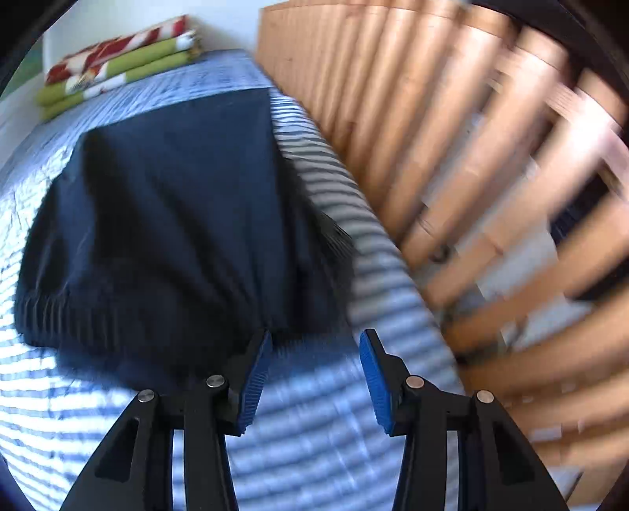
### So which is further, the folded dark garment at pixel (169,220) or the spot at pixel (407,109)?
spot at pixel (407,109)

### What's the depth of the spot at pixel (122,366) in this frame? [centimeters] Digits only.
12.6

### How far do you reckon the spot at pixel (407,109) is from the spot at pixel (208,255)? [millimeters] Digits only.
318

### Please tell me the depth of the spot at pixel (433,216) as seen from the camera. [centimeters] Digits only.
28.5

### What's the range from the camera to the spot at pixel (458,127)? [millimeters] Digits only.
209

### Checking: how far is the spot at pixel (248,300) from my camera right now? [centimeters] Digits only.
17.2

